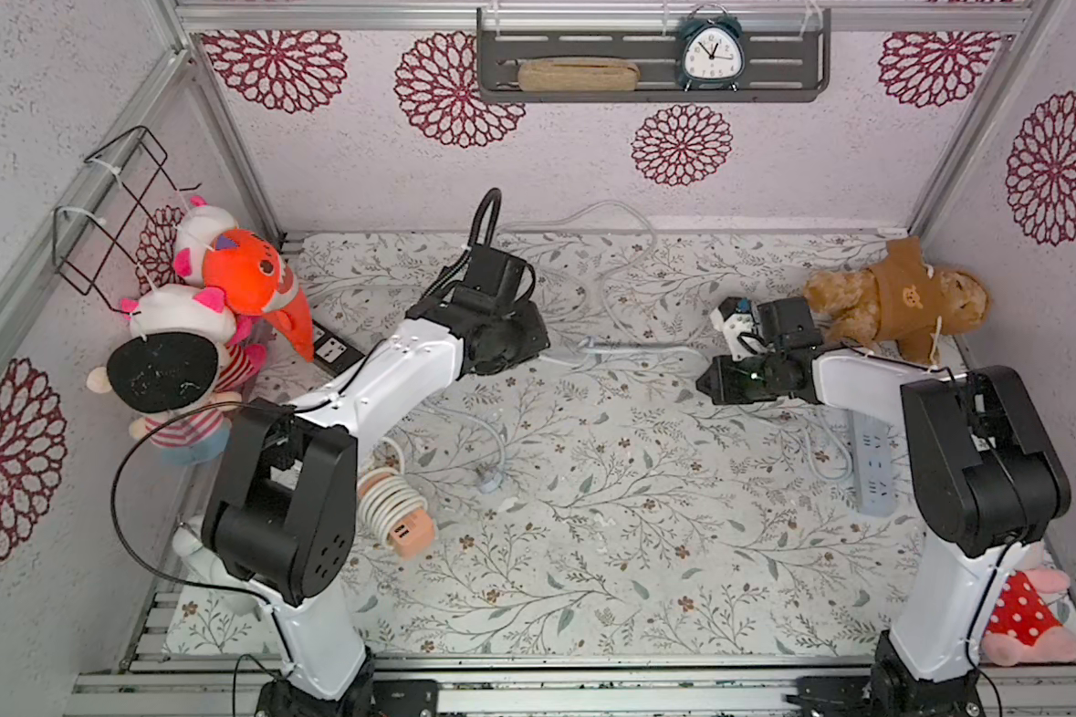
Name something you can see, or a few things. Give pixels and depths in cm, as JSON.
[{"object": "teal alarm clock", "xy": [704, 61], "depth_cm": 91.7}, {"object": "tan pouch on shelf", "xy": [536, 74], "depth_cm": 89.6}, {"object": "orange fish plush toy", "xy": [250, 276], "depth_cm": 90.6}]
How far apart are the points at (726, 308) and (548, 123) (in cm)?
42.6
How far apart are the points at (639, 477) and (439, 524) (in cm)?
27.7
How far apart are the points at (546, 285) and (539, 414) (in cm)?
25.2
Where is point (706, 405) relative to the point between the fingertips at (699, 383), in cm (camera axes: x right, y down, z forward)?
1.3, 3.4, 1.0
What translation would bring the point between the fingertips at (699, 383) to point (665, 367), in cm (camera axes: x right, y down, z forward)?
-4.3, -1.9, 5.1
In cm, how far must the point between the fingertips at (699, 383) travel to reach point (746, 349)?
11.3
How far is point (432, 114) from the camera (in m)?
1.096
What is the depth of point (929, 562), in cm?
59.9
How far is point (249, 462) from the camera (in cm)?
49.0
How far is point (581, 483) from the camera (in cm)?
94.0
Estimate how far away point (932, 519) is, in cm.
55.3
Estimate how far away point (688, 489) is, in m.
0.931
